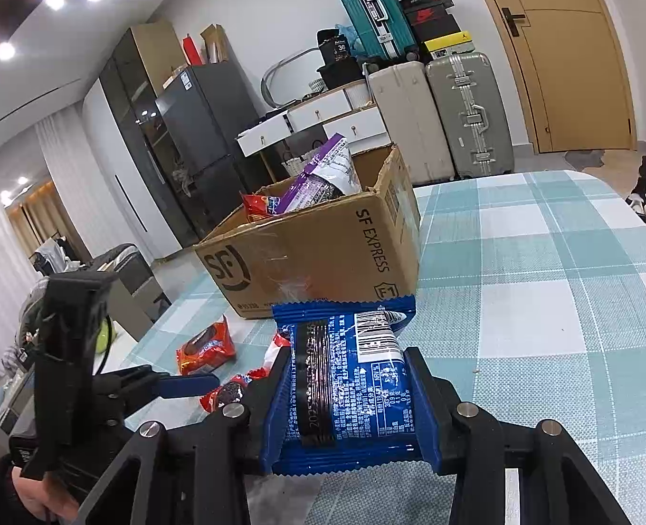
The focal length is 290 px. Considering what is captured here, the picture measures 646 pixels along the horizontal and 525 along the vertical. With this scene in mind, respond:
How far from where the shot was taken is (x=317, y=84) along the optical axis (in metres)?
1.825

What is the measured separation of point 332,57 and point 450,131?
2.823 ft

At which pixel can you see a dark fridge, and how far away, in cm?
(193,145), 221.4 cm

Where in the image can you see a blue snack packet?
[359,383]

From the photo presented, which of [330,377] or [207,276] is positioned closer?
[330,377]

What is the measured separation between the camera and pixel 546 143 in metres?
1.596

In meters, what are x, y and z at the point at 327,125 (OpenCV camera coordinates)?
(0.017, -0.885, 1.747)

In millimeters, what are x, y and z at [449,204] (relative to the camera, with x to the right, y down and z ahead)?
(182, -87, 393)

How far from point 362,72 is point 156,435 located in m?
1.916

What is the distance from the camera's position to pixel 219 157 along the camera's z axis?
7.183 ft

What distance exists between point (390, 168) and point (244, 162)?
219.8 centimetres

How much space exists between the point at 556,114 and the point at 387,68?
1.347 meters

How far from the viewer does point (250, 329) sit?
1.115 ft

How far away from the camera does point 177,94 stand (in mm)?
1942

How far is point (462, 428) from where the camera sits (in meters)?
0.064

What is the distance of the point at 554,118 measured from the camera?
4.797 feet

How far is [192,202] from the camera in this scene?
2750mm

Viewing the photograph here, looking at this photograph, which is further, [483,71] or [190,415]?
[483,71]

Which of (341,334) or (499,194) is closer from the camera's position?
(341,334)
